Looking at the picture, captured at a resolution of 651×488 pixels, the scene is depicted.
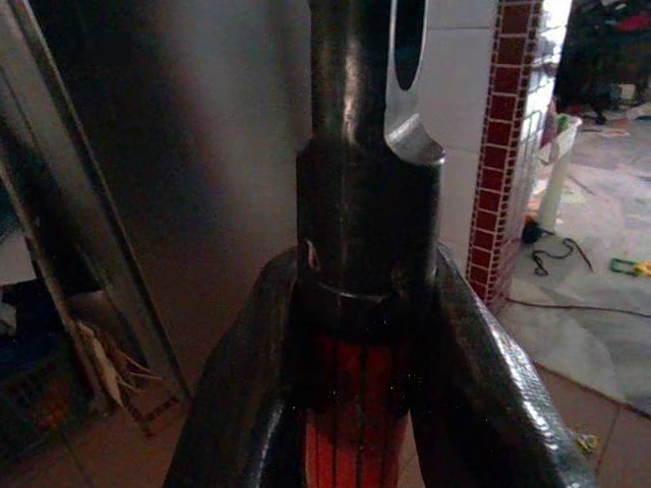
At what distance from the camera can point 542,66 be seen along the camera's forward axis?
759 mm

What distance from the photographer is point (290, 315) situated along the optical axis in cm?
6.8

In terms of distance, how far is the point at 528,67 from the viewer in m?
0.71

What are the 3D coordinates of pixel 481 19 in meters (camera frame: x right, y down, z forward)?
(0.260, -0.384, 0.711)

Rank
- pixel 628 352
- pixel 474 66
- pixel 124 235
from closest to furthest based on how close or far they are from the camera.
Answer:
1. pixel 124 235
2. pixel 474 66
3. pixel 628 352

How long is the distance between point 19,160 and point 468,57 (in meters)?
0.82

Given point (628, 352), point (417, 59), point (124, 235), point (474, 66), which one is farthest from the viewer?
point (628, 352)

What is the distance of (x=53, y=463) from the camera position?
0.88 metres

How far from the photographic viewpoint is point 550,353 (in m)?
1.00

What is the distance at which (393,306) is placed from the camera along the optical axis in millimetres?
64

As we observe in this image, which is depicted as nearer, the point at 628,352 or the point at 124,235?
the point at 124,235

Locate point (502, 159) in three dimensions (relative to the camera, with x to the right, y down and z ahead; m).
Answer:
(0.335, -0.164, 0.805)

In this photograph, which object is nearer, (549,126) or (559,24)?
(559,24)

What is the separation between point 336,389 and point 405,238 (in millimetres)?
31

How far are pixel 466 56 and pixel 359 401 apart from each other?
81.7 centimetres

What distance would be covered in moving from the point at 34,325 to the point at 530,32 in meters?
1.06

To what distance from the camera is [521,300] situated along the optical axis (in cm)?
117.3

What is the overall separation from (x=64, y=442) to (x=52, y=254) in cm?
42.8

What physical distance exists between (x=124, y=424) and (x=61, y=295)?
33.4cm

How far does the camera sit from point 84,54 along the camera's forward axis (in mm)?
507

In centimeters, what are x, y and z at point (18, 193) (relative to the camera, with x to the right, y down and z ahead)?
(-53.8, -8.6, 71.5)

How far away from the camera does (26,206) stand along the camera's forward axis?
732mm

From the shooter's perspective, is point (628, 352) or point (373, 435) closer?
point (373, 435)
